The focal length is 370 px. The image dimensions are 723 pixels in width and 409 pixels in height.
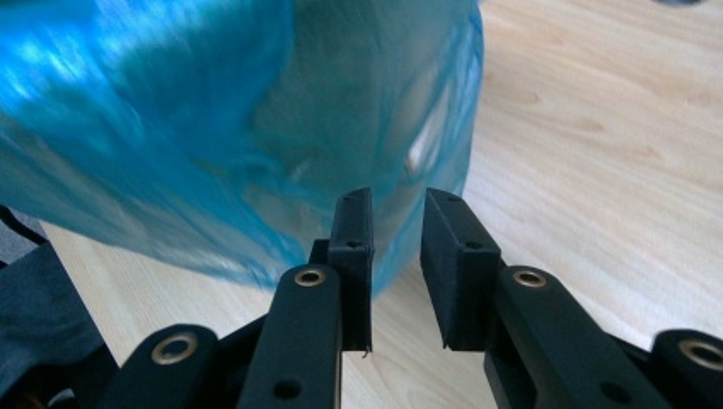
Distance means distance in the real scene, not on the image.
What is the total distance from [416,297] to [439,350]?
0.034m

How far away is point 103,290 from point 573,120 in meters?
0.377

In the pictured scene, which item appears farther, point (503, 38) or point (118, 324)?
point (503, 38)

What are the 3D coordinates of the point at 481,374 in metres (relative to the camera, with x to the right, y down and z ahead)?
(0.068, 0.096, 0.208)

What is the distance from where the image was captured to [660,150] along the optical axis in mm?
249

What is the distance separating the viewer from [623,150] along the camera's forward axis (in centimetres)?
25.4

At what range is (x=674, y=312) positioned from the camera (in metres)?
0.204

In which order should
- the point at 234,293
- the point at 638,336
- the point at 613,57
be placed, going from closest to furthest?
the point at 638,336, the point at 234,293, the point at 613,57

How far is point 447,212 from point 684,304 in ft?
0.665

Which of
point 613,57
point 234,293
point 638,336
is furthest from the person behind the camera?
point 613,57

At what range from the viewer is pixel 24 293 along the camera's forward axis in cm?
31.5

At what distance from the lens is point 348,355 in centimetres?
22.5

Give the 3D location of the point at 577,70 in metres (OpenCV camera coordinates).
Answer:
(0.172, -0.106, 0.292)

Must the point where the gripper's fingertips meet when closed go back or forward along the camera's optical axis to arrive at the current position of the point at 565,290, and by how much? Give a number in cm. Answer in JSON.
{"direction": "back", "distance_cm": 4.6}

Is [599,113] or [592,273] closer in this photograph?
[592,273]

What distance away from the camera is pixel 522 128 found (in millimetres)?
277

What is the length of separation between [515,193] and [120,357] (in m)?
0.295

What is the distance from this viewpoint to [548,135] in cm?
27.0

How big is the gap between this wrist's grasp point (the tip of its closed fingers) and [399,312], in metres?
0.136

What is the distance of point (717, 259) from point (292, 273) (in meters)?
0.260

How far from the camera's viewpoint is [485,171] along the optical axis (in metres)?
0.267

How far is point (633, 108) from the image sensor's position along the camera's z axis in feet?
0.877

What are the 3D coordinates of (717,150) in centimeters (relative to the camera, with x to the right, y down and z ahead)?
(23.3, -3.5, 24.1)

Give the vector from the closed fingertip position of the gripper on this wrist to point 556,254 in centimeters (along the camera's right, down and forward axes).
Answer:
(11.3, 2.5, 11.8)

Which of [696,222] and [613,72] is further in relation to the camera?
[613,72]

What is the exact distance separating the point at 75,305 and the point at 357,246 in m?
0.343

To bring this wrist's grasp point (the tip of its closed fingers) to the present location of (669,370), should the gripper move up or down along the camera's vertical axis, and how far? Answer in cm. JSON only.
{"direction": "down", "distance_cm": 1.8}
